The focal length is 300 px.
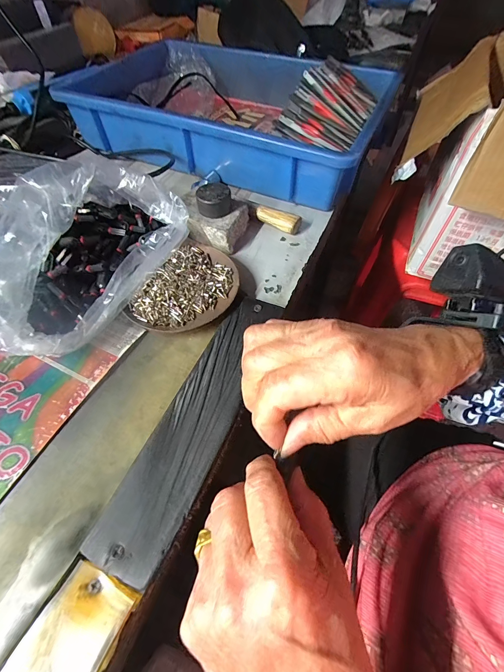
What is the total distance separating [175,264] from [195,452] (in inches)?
7.16

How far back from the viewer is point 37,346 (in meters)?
0.24

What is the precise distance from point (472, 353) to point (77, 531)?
0.27 metres

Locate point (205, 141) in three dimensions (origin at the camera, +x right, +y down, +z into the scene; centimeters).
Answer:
(-5.8, -24.3, 38.0)

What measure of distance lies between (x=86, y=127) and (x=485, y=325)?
21.66 inches

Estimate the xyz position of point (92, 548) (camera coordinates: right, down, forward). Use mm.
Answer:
(-96, 128, 184)

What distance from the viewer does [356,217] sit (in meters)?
1.56

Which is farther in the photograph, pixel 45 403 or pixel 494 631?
pixel 45 403

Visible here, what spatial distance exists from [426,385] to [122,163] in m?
0.51

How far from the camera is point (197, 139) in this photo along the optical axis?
382mm

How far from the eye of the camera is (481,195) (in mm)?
342

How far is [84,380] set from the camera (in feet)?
0.83

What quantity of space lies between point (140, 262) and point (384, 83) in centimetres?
47.4

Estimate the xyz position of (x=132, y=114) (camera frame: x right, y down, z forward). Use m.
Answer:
(-0.152, -0.282, 0.387)

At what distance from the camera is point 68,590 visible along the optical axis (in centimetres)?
17.8

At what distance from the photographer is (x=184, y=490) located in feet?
0.66

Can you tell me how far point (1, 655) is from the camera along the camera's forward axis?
0.16m

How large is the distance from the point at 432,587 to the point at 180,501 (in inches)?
7.29

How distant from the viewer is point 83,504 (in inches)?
8.05

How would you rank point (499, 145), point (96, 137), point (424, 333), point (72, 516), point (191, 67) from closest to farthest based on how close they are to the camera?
point (424, 333) → point (72, 516) → point (499, 145) → point (96, 137) → point (191, 67)

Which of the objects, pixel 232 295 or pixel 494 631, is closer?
pixel 494 631

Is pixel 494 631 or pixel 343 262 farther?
pixel 343 262

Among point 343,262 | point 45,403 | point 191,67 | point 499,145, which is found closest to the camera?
point 45,403
